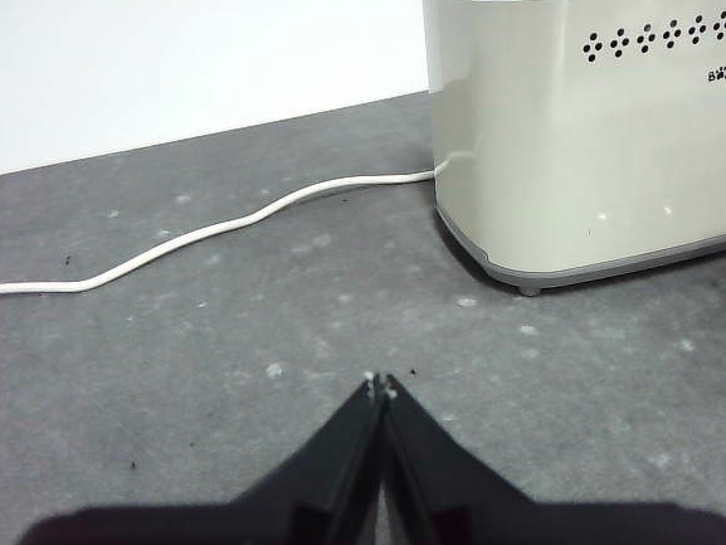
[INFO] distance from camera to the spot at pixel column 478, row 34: 283 mm
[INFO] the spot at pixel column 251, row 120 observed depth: 746 mm
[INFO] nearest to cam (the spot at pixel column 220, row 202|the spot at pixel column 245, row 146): The spot at pixel column 220, row 202
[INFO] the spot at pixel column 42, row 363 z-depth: 363 mm
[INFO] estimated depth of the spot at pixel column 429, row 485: 83 mm
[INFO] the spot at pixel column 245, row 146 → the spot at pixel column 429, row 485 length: 629 mm
